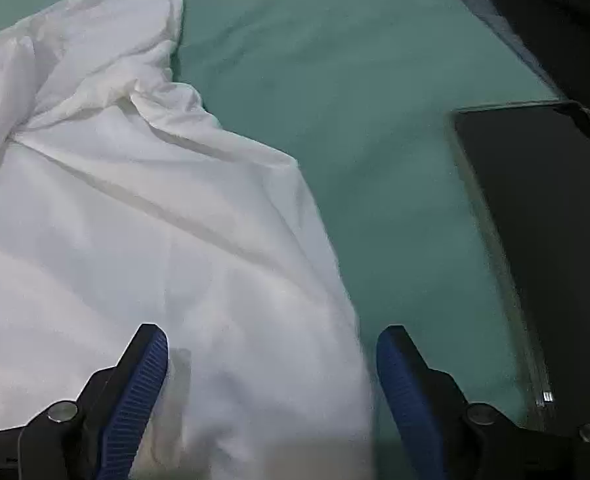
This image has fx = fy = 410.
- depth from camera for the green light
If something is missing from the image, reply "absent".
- absent
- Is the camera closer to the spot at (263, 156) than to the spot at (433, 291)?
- No.
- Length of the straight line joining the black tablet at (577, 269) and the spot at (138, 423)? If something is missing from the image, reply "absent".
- 5.5 in.
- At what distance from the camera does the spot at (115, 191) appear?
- 6.4 in.
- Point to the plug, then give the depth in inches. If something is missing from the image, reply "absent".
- absent
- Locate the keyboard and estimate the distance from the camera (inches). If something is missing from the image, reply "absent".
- absent
